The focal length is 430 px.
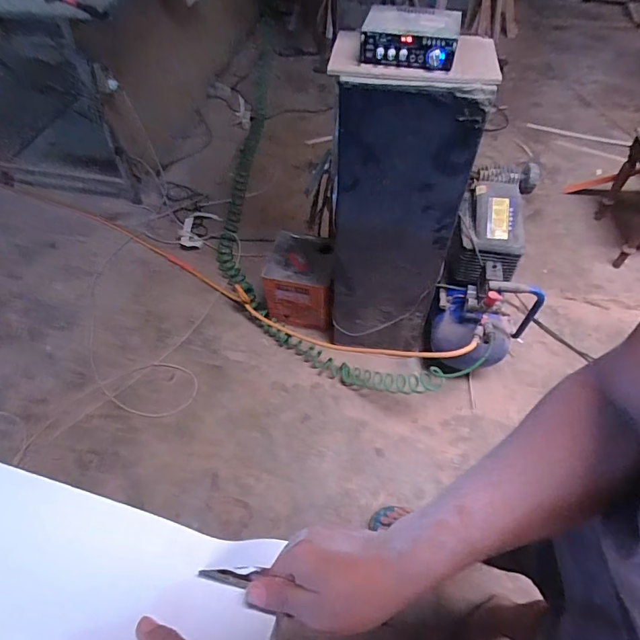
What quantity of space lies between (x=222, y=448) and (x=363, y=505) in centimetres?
47.3

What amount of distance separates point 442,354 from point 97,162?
204.8 cm

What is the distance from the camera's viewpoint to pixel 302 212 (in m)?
2.037

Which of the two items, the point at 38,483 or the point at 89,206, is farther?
the point at 89,206

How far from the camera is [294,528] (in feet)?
4.037

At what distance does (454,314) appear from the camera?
1346mm

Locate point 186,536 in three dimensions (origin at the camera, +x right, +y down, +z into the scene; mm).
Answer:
(-128, 208, 415)

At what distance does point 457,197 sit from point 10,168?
2.285m

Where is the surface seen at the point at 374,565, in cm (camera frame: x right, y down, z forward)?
(4.3, 19.4, 34.1)

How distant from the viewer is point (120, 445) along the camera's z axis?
138.4cm

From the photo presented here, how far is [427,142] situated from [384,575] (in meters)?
0.815

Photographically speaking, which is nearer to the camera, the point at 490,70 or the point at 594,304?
the point at 490,70

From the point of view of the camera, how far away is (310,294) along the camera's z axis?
1489 millimetres

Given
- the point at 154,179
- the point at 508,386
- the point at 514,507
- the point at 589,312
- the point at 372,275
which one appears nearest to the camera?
the point at 514,507

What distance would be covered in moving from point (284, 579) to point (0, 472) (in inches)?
12.73

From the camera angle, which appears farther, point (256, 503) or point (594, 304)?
point (594, 304)

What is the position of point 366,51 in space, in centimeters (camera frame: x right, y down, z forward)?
(9.1, -52.3, 84.0)

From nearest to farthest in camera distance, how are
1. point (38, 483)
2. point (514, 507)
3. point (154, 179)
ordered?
point (514, 507) → point (38, 483) → point (154, 179)

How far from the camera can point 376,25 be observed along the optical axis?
2.817 ft

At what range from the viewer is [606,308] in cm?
170.2

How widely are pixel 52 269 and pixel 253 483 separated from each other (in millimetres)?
1317

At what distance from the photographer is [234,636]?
1.209 feet

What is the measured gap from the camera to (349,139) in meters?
0.924
